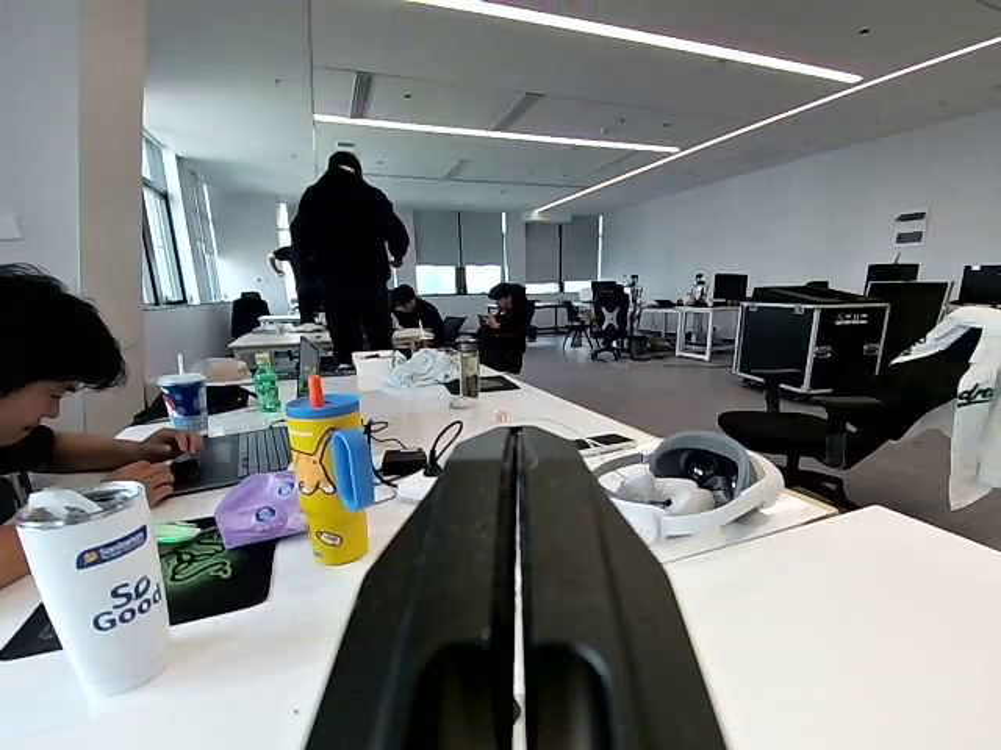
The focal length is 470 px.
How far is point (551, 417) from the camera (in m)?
1.204
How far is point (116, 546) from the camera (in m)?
0.382
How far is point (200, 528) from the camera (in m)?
0.677
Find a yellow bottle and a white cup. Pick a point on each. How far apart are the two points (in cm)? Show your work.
Yellow bottle: pixel (330, 486), depth ≈ 57.0 cm
White cup: pixel (94, 586), depth ≈ 37.6 cm
Gap in the image plane ≈ 12.5 cm
Depth gap = 57.0 − 37.6 = 19.4 cm
Total distance = √(gap in the image plane² + depth gap²) = √(12.5² + 19.4²) = 23.1 cm
